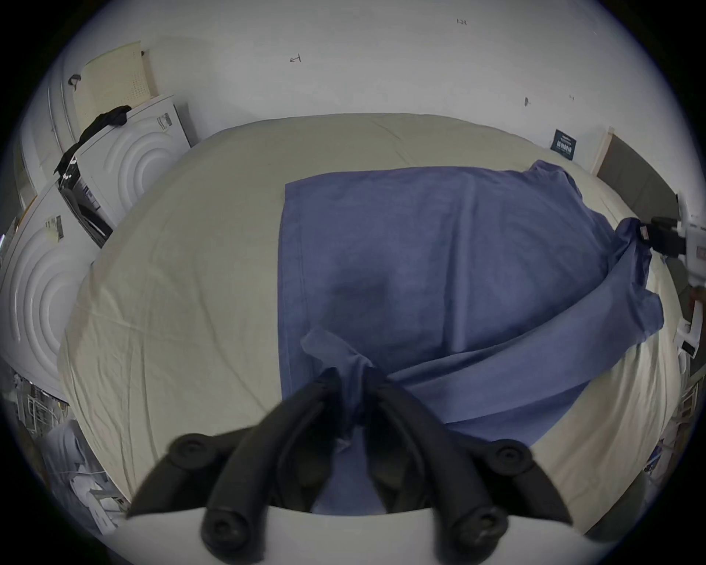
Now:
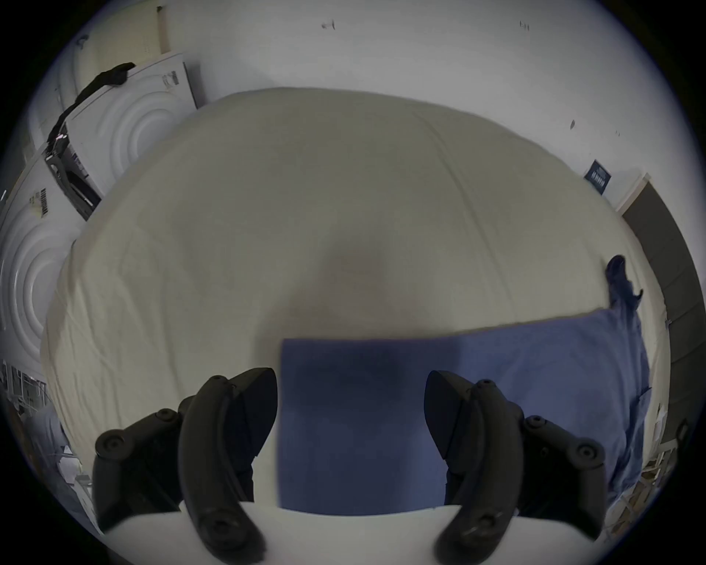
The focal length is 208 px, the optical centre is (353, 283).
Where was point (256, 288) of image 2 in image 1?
[271, 243]
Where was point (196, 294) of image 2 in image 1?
[225, 257]
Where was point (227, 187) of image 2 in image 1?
[239, 194]
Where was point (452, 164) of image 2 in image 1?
[409, 154]
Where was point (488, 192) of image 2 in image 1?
[439, 167]
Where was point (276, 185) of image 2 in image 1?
[277, 186]
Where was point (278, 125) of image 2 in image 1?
[270, 150]
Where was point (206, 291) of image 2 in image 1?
[233, 253]
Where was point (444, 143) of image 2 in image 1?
[402, 142]
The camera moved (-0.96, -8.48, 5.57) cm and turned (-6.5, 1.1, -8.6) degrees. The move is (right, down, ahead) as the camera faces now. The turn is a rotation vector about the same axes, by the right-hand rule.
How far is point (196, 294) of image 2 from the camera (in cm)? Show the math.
In image 1: (225, 257)
Lens distortion: too large to triangulate
Estimated depth ≈ 14.4 cm
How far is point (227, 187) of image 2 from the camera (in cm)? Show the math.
In image 1: (239, 194)
Lens distortion: too large to triangulate
Estimated depth ≈ 20.7 cm
